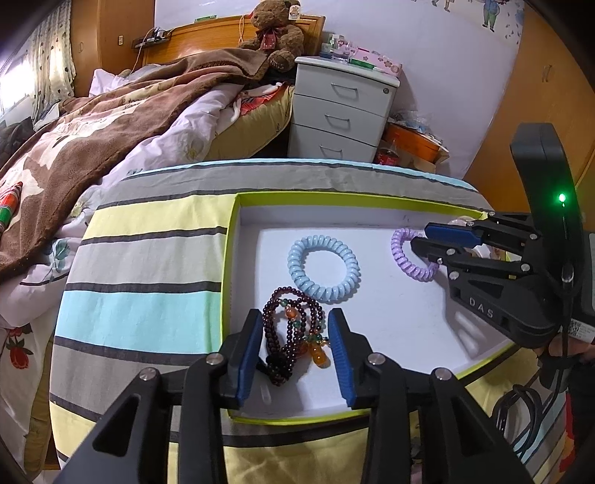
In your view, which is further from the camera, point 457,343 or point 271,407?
point 457,343

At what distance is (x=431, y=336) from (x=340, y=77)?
2.884ft

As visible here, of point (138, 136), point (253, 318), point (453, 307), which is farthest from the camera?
point (138, 136)

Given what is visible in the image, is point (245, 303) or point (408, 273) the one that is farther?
point (408, 273)

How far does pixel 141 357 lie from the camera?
114mm

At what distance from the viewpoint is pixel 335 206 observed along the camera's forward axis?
0.601ft

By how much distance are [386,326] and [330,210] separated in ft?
0.334

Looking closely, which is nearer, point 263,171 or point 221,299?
point 221,299

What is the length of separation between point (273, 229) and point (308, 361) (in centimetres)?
10.6

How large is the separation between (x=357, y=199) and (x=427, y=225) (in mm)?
76

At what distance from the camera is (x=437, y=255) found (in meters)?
0.152

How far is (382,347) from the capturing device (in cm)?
13.7

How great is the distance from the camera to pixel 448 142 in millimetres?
991

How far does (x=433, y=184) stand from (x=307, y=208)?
0.734 ft

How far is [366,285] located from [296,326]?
68 mm

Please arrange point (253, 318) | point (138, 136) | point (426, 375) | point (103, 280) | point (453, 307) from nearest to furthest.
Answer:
point (426, 375), point (253, 318), point (103, 280), point (453, 307), point (138, 136)

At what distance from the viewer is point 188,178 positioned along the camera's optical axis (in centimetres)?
21.9

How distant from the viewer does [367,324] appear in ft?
0.478

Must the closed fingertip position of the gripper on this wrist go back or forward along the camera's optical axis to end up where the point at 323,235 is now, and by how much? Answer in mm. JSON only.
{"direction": "forward", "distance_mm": 48}

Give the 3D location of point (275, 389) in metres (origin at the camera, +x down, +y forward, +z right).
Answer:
(0.077, 0.116, -0.011)

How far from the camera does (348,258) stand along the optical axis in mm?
171

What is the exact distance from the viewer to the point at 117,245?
0.161 m

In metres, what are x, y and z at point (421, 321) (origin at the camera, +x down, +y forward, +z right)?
(0.049, 0.151, 0.097)

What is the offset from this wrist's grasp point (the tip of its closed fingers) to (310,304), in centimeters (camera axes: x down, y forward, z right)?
(-0.3, 1.7, 1.1)

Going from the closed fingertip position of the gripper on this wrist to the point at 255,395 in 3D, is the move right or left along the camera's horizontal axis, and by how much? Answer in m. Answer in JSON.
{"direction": "left", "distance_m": 0.022}

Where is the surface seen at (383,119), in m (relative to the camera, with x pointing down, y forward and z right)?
(-0.524, 0.719, 0.342)

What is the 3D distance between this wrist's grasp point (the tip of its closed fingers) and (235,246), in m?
0.063
